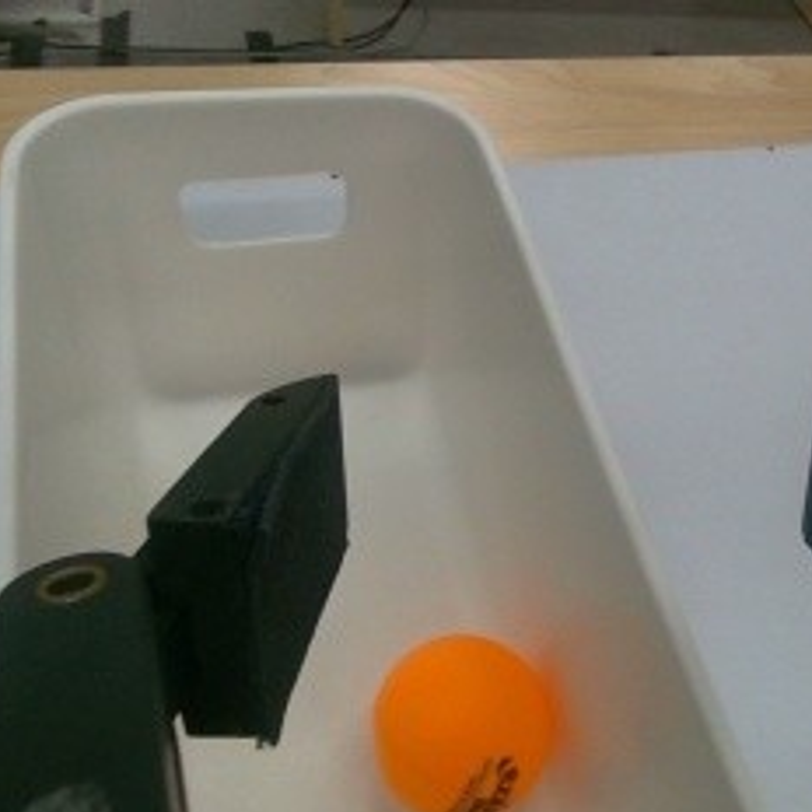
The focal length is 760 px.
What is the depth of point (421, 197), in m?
0.198
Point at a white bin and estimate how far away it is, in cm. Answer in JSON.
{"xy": [169, 316], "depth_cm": 20.9}
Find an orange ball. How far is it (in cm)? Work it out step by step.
Location: (460, 698)
Edge pixels: (376, 729), (551, 729)
Span in the image = 551 - 376 = 175 px
Physical span ~ 3.8 cm
Depth = focal length * physical span / span in the image = 760 * 3.8 / 175 = 16.5 cm
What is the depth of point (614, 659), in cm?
14.1
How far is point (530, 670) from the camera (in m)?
0.176
